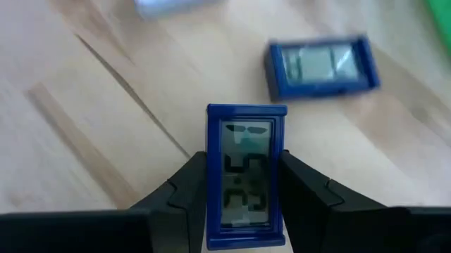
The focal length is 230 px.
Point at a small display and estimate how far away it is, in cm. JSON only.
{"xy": [246, 134], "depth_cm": 10.0}
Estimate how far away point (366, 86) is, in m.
0.136
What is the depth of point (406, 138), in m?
0.141
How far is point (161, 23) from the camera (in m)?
0.146
